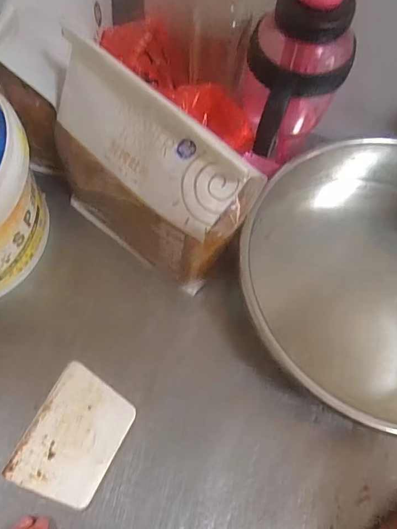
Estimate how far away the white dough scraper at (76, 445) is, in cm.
41.5
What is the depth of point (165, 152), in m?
0.365
